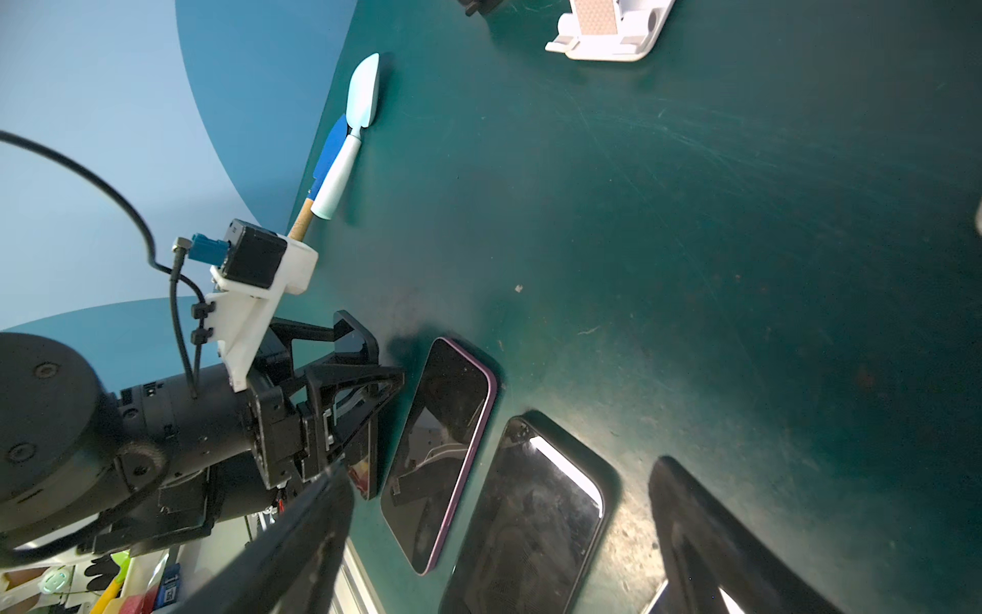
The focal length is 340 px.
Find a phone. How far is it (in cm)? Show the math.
Position in the image: (458, 387)
Edge pixels: (402, 550), (468, 354)
Size in the image = sqrt((468 - 402)^2 + (550 - 354)^2) = 207 px
Real size: about 15.2 cm
Depth = focal length * real size / size in the image = 340 * 15.2 / 207 = 25.0 cm
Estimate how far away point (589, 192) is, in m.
0.22
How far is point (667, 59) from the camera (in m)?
0.20
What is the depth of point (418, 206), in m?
0.34
